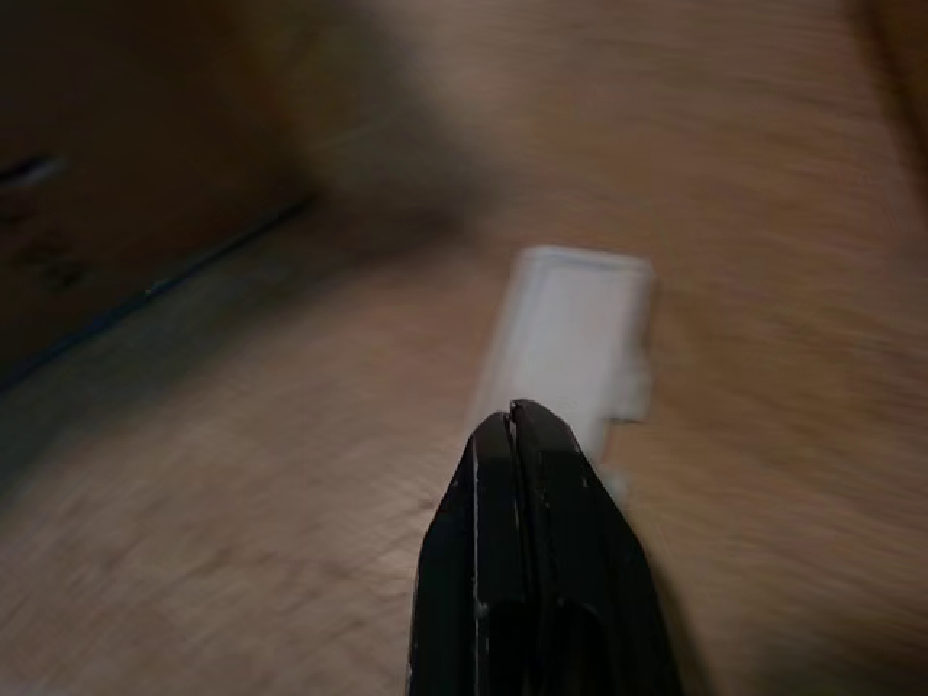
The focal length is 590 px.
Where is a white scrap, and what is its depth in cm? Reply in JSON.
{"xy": [573, 334], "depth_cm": 12.1}
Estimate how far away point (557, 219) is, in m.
0.134
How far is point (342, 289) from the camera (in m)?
0.136
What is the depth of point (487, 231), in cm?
13.6
